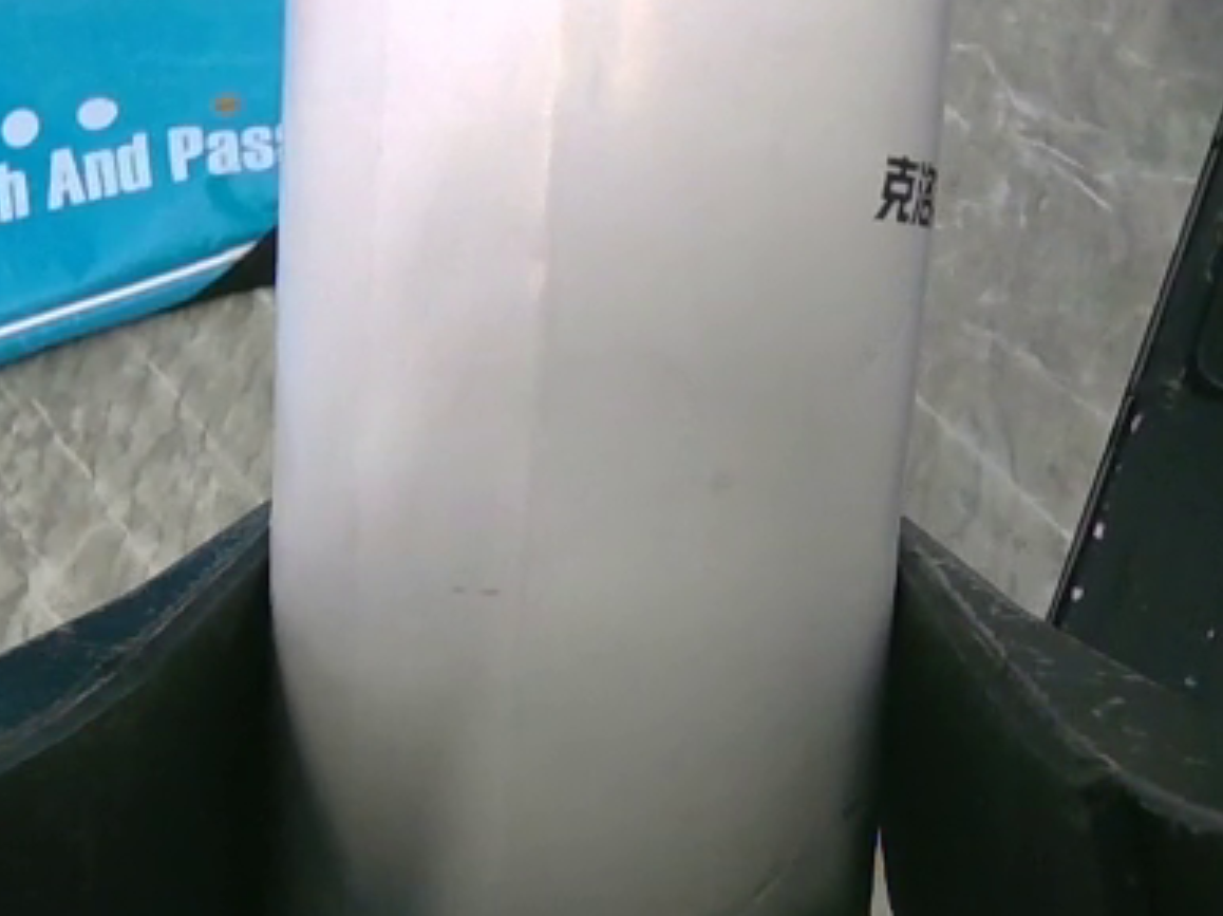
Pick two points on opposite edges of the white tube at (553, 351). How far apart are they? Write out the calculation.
Physical size ≈ 5.4 cm
Edge pixels: (279, 343), (912, 363)
Size in pixels = sqrt((912 - 279)^2 + (363 - 343)^2) = 633 px
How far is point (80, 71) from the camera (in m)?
0.387
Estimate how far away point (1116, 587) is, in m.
0.347
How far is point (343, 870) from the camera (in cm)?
10.2
